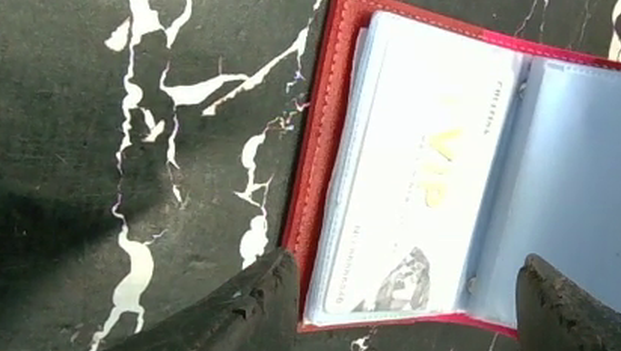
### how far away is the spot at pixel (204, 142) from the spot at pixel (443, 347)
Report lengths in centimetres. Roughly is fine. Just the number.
14

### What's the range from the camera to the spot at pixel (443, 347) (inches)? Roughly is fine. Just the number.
10

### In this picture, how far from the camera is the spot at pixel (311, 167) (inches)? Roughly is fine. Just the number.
7

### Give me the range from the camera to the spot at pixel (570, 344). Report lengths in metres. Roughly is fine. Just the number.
0.09

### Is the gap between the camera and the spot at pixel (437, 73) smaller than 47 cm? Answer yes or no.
yes

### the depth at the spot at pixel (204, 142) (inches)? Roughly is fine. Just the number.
7

